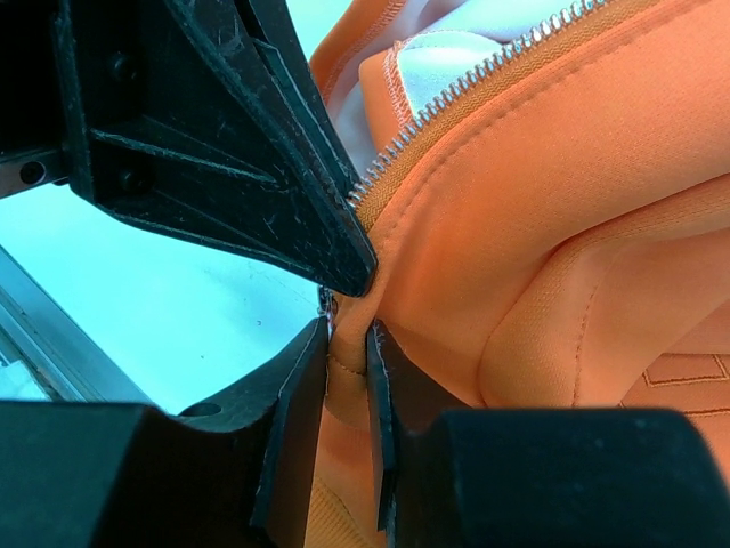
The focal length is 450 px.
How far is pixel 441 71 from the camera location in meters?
0.18

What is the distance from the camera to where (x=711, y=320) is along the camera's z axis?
156 millimetres

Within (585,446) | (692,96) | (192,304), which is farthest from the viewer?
(192,304)

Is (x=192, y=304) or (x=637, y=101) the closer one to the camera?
(x=637, y=101)

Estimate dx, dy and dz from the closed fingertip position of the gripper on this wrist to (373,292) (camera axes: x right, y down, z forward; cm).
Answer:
(0.9, -1.3, -2.2)

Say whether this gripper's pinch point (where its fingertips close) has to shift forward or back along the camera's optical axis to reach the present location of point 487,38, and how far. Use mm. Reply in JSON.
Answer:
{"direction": "forward", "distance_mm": 46}

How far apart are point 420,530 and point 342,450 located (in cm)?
14.1

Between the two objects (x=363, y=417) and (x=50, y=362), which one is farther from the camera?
(x=50, y=362)

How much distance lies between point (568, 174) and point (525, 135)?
0.048ft

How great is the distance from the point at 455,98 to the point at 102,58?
0.281 ft

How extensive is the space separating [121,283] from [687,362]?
30.2 centimetres

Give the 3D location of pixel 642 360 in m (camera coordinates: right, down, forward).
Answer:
(0.096, 0.027, 0.153)

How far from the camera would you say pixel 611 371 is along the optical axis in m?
0.15

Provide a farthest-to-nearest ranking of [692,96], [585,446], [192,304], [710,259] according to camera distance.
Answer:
[192,304], [710,259], [692,96], [585,446]

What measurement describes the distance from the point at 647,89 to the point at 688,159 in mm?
20

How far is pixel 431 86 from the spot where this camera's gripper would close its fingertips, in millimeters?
107

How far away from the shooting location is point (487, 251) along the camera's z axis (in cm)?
12.5

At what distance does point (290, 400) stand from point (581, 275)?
95mm

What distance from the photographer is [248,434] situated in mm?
50

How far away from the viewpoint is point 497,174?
0.12m

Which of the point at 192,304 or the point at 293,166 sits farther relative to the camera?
the point at 192,304

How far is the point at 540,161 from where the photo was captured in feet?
0.37

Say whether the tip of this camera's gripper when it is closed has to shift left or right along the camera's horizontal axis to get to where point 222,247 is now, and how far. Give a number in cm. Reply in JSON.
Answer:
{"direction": "left", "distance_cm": 3.4}

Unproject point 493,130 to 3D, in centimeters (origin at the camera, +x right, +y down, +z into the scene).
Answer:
(3.3, -3.8, 11.3)

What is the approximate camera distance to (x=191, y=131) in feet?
0.38

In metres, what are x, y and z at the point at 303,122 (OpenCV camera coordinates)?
(-0.016, -0.040, 0.114)

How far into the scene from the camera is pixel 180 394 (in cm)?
24.1
